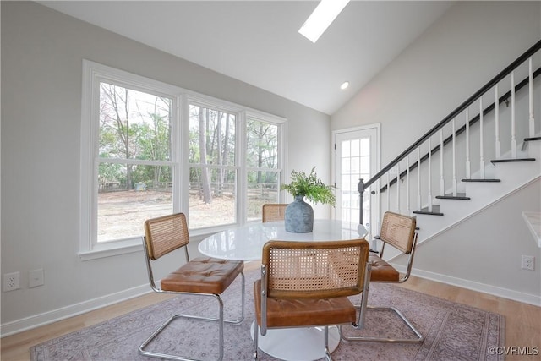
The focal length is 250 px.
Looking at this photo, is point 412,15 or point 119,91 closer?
point 119,91

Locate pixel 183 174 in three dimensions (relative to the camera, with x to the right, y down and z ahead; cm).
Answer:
(-94, -6, 271)

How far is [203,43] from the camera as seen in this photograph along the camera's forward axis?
2.56m

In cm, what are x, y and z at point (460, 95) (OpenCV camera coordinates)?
(252, -113, 332)

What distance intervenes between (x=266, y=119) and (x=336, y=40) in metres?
1.33

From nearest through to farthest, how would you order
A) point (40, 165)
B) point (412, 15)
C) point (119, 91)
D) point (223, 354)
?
1. point (223, 354)
2. point (40, 165)
3. point (119, 91)
4. point (412, 15)

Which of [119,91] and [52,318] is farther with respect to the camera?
[119,91]

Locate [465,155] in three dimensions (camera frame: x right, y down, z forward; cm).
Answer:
(254, -32, 326)

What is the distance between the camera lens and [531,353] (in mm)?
1607

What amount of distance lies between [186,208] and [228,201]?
2.03ft

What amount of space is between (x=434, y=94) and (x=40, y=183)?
4520 millimetres

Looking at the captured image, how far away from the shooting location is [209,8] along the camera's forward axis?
2264 millimetres

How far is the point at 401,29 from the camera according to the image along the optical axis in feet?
11.2

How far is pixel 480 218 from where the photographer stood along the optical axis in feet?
8.39

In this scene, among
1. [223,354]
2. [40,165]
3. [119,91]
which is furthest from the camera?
[119,91]

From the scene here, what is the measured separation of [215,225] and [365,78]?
3260 mm

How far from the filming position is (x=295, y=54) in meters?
3.10

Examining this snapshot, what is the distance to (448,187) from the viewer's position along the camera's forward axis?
3.36 m

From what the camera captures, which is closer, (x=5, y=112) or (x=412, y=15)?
(x=5, y=112)

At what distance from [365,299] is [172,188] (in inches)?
85.5

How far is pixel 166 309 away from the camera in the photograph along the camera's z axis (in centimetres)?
212

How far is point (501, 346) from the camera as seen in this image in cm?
166

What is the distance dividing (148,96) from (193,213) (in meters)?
1.31
